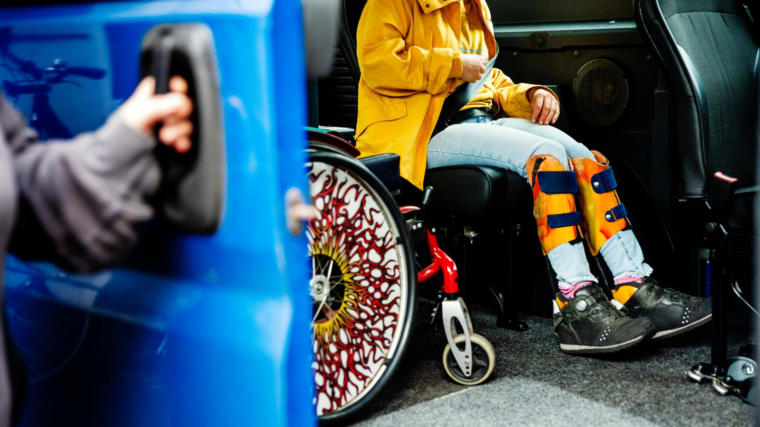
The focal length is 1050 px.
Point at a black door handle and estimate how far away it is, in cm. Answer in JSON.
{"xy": [208, 145], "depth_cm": 145.7}
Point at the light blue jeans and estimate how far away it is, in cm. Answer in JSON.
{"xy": [513, 158], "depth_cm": 251.0}
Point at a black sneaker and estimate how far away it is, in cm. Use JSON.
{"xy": [596, 324], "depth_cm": 242.6}
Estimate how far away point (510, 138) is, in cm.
252.7
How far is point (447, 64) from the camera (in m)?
2.528
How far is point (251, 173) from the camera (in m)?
1.493
